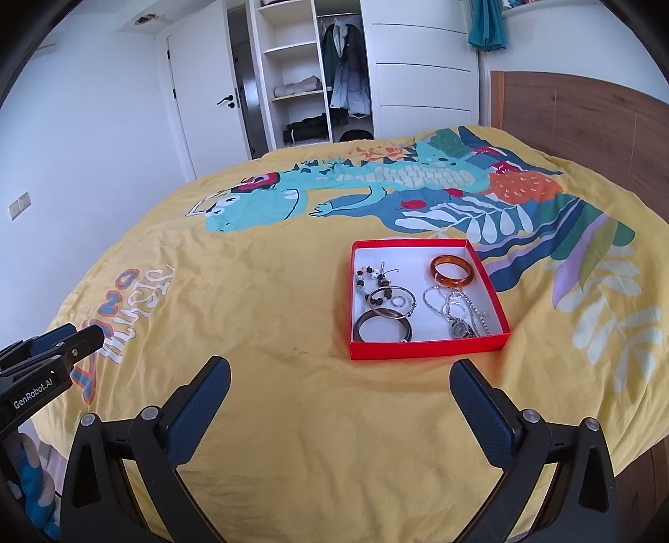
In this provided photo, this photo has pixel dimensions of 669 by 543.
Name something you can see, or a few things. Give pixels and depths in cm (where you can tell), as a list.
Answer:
- amber bangle (453, 272)
- wooden headboard (586, 121)
- thin metal bangle (393, 302)
- beaded string (370, 278)
- small watch (460, 329): 31.3 cm
- shallow red box (429, 348): 28.0 cm

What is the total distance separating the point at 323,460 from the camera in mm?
212

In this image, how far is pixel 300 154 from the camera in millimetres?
1153

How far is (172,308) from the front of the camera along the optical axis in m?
0.41

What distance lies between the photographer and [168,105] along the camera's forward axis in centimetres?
160.3

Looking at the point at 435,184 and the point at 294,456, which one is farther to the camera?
the point at 435,184

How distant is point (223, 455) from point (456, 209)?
645 mm

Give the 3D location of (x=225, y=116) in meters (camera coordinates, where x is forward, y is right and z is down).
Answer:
(1.559, -0.895, -1.321)

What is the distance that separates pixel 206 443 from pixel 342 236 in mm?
433

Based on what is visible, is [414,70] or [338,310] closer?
[338,310]

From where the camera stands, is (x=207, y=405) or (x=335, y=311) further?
(x=335, y=311)

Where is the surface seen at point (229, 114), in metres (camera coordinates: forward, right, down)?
(1.540, -0.858, -1.320)

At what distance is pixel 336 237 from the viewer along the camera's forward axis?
20.21 inches

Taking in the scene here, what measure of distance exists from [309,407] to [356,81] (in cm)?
173.0

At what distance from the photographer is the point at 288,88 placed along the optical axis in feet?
4.47

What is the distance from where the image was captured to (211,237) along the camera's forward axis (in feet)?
1.96

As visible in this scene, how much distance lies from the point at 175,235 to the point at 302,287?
0.51 m

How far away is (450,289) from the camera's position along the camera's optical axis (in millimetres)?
378
